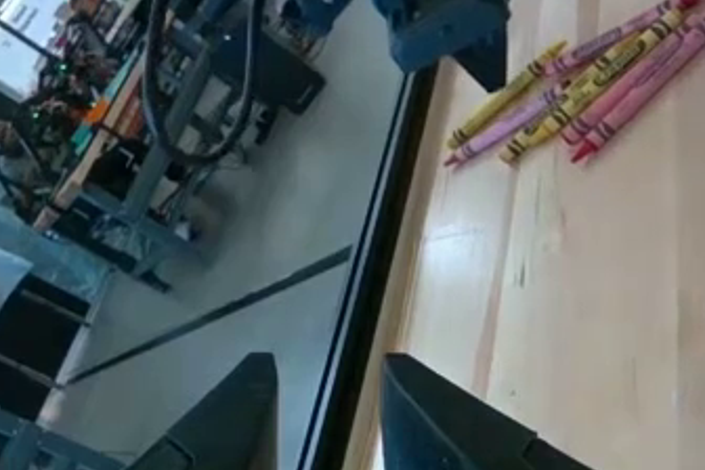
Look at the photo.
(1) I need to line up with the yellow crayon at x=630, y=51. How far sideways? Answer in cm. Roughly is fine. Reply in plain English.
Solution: The horizontal offset in the image from the tool tip to the yellow crayon at x=630, y=51 is 17 cm right.
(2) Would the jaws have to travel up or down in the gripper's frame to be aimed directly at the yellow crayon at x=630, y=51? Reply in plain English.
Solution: In the tool frame, the vertical direction toward the yellow crayon at x=630, y=51 is up.
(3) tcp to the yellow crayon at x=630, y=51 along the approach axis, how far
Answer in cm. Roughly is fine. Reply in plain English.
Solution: The yellow crayon at x=630, y=51 lies ahead of the gripper tips, along the gripper axis, by 27 cm.
